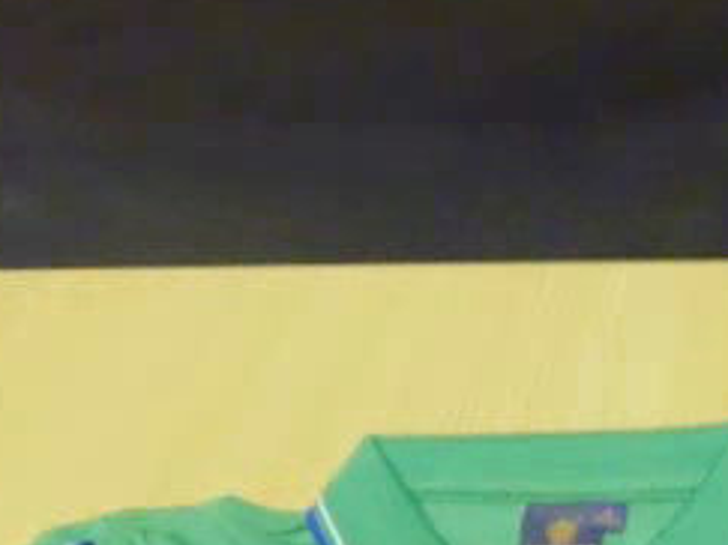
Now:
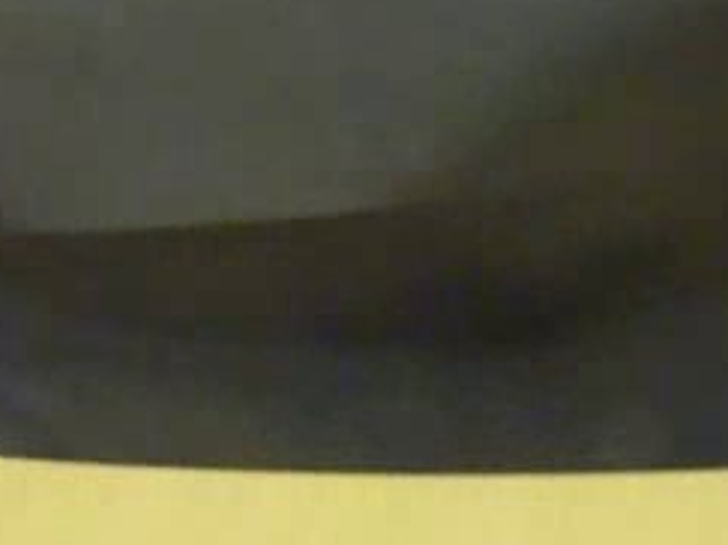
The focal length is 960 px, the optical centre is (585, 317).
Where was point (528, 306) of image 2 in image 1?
[692, 56]
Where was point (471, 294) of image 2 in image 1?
[622, 39]
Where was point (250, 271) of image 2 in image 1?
[328, 11]
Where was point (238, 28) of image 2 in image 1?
out of view
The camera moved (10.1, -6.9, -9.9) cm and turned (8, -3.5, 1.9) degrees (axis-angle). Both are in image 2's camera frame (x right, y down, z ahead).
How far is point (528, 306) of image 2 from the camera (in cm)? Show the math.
In image 1: (692, 56)
Lens distortion: too large to triangulate
Estimated depth ≈ 52.5 cm
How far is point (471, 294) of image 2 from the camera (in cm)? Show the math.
In image 1: (622, 39)
Lens distortion: too large to triangulate
Estimated depth ≈ 52.7 cm
